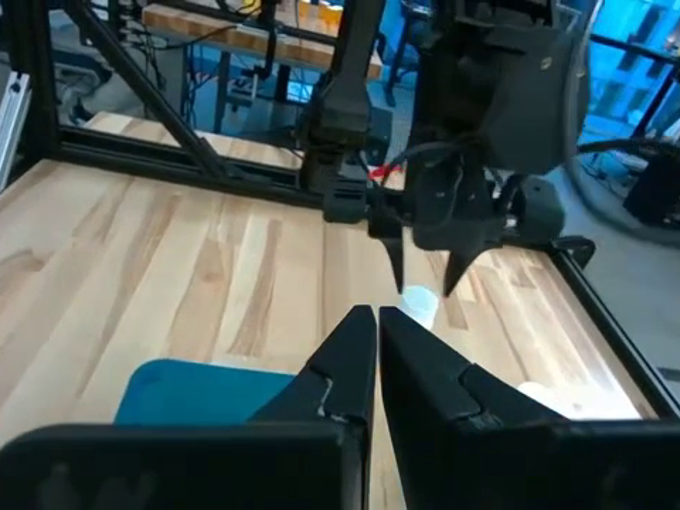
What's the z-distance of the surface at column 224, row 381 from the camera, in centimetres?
Maybe 32.3 cm.

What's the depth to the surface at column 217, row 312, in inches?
Its depth is about 17.6 in.

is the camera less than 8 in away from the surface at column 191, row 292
No

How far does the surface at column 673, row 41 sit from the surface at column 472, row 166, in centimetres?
Approximately 481.4 cm.

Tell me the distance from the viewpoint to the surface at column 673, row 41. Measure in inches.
Looks like 151.8 in.

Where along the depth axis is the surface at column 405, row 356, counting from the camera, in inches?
Its depth is about 3.1 in.

